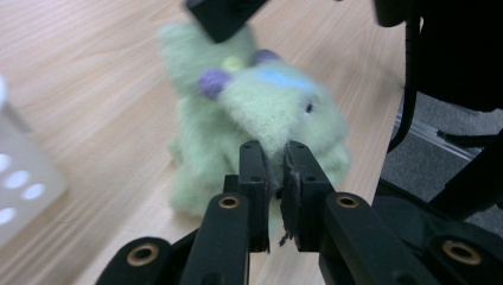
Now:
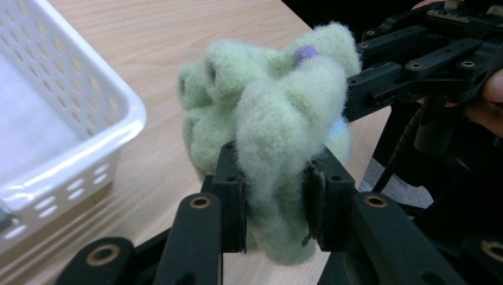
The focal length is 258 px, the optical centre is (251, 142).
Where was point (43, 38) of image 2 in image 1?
out of view
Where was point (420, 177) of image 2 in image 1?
[492, 98]
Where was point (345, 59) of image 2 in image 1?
moved
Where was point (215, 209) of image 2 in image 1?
on the gripper
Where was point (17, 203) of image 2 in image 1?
out of view
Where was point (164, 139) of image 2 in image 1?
[127, 129]
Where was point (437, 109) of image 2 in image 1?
moved
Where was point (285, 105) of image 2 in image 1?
moved
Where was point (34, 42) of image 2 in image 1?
out of view
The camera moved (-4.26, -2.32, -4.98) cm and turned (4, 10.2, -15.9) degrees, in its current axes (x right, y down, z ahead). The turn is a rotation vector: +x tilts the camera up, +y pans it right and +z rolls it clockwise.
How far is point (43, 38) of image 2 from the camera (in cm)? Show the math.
Match in image 1: out of view, so can't triangulate
Depth by eye ~ 14.3 cm
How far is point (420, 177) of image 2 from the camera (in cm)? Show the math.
Match in image 1: (492, 98)
Lens distortion: small
Without the rotation = (492, 98) rotated by (-4, -10.2, 15.9) degrees = (418, 173)
Shift in y = 173 - 177 = -4 px, too small to triangulate
Depth by eye ~ 127.6 cm
